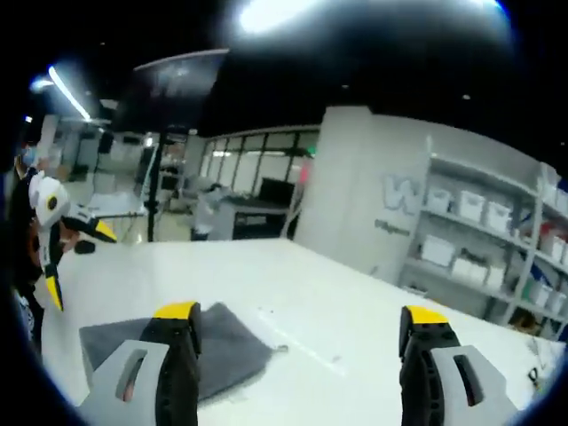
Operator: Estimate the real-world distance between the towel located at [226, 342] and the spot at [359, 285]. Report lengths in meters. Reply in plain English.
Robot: Straight-line distance, the towel located at [226, 342] to the spot at [359, 285]: 0.60 meters.
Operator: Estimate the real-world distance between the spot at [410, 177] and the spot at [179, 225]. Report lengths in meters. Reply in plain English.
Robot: Straight-line distance, the spot at [410, 177] to the spot at [179, 225]: 3.82 meters.
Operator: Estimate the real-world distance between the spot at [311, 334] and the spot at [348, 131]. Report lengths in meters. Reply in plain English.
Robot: Straight-line distance, the spot at [311, 334] to the spot at [348, 131]: 2.76 meters.
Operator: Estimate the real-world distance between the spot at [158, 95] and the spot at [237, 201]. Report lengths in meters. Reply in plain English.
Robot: Straight-line distance, the spot at [158, 95] to the spot at [237, 201]: 2.01 meters.
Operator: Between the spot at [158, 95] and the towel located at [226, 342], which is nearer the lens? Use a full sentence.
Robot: When the towel located at [226, 342] and the spot at [158, 95] are compared by distance to the camera, the closer is the towel located at [226, 342].
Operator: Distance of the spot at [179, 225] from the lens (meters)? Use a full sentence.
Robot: The spot at [179, 225] lies at roughly 2.97 meters from the camera.
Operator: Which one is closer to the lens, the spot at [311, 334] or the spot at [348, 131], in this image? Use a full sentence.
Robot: For the spot at [311, 334] versus the spot at [348, 131], closer to the camera is the spot at [311, 334].
